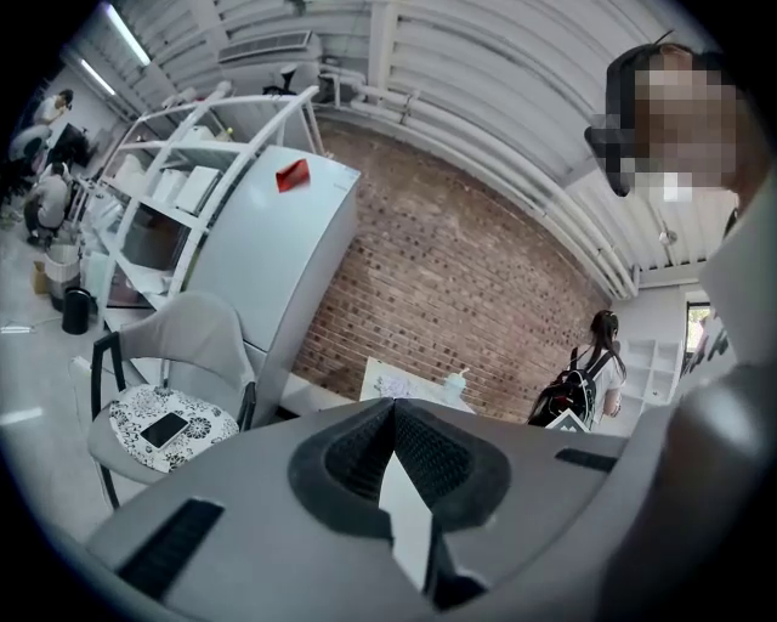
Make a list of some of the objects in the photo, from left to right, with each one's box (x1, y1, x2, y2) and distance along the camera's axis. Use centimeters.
- red object: [276, 159, 310, 192]; 65.4 cm
- white bottle: [444, 368, 470, 402]; 85.9 cm

